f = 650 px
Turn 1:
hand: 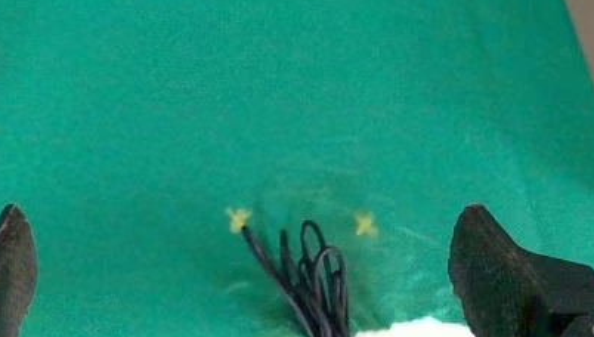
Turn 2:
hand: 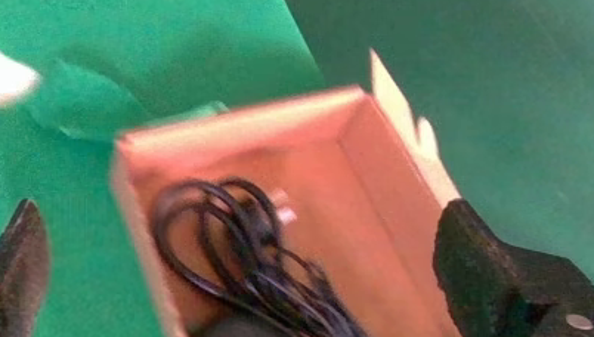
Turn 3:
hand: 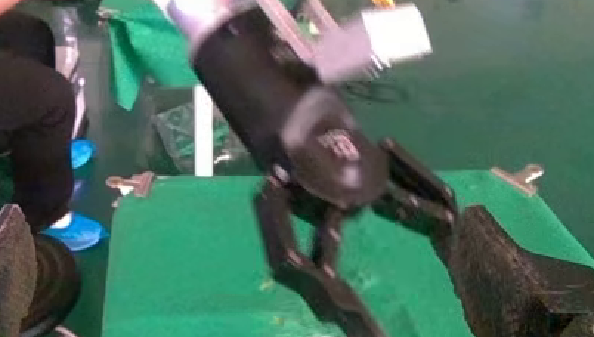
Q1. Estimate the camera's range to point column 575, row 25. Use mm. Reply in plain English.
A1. Approximately 2780 mm.

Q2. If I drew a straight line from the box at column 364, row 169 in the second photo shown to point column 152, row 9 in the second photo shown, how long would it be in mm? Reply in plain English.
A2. 212 mm

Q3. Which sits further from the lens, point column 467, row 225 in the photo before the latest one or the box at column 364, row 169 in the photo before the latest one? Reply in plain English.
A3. The box at column 364, row 169 in the photo before the latest one is the farther one.

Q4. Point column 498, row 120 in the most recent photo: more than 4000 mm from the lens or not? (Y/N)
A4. N

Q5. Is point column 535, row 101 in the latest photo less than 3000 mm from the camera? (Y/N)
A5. Y

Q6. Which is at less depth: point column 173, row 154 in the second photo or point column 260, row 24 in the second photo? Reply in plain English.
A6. I'd say point column 173, row 154 in the second photo.

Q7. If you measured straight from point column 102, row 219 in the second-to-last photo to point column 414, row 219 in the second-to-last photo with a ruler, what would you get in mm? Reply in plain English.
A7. Looks like 207 mm.

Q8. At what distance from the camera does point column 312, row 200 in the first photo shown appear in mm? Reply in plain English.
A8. Roughly 361 mm from the viewpoint.

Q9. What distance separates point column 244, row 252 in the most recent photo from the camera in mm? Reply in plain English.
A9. 786 mm, roughly.

